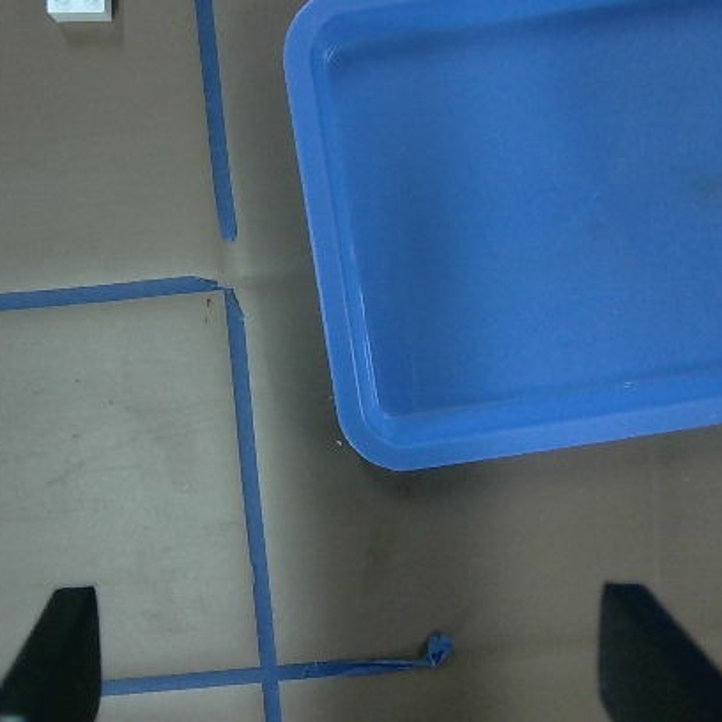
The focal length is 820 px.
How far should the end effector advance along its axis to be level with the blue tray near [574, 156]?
approximately 0.327 m
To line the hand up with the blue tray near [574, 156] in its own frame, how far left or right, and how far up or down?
right: 0.153 m; up: 0.107 m
